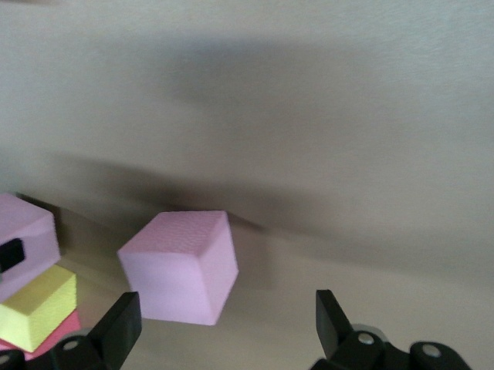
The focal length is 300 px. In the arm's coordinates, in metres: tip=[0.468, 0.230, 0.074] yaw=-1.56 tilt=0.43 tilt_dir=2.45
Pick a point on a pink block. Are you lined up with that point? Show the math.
Pink block: pixel (179, 262)
Going straight down, the gripper lands at: (262, 221)
Error right in the image ≈ -0.041 m
Error up in the image ≈ -0.002 m
Image right, in the arm's axes = (cos(yaw), sin(yaw)) = (cos(-1.56), sin(-1.56)) = (0.011, -1.000)
Image up, in the arm's axes = (-sin(yaw), cos(yaw)) = (1.000, 0.011)
Move = error right * image right + error up * image up = -0.041 * (0.011, -1.000) + (-0.002) * (1.000, 0.011) = (-0.002, 0.041) m
Target = tip + move = (0.468, 0.230) + (-0.002, 0.041) = (0.466, 0.271) m
Length of the move = sqrt((-0.002)^2 + 0.041^2) = 0.041 m
Lined up (within 0.02 m)? 0.041 >= 0.02, so no
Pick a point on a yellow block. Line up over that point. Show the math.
Yellow block: pixel (33, 312)
Going straight down, the gripper lands at: (262, 221)
Error right in the image ≈ -0.207 m
Error up in the image ≈ -0.099 m
Image right, in the arm's axes = (cos(yaw), sin(yaw)) = (cos(-1.56), sin(-1.56)) = (0.011, -1.000)
Image up, in the arm's axes = (-sin(yaw), cos(yaw)) = (1.000, 0.011)
Move = error right * image right + error up * image up = -0.207 * (0.011, -1.000) + (-0.099) * (1.000, 0.011) = (-0.101, 0.206) m
Target = tip + move = (0.468, 0.230) + (-0.101, 0.206) = (0.367, 0.436) m
Length of the move = sqrt((-0.101)^2 + 0.206^2) = 0.229 m
Already lined up (within 0.02 m)? 0.229 >= 0.02, so no
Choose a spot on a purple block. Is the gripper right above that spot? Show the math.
Purple block: pixel (25, 221)
Going straight down, the gripper lands at: (262, 221)
Error right in the image ≈ -0.206 m
Error up in the image ≈ -0.012 m
Image right, in the arm's axes = (cos(yaw), sin(yaw)) = (cos(-1.56), sin(-1.56)) = (0.011, -1.000)
Image up, in the arm's axes = (-sin(yaw), cos(yaw)) = (1.000, 0.011)
Move = error right * image right + error up * image up = -0.206 * (0.011, -1.000) + (-0.012) * (1.000, 0.011) = (-0.014, 0.206) m
Target = tip + move = (0.468, 0.230) + (-0.014, 0.206) = (0.454, 0.436) m
Length of the move = sqrt((-0.014)^2 + 0.206^2) = 0.206 m
Lined up (within 0.02 m)? 0.206 >= 0.02, so no
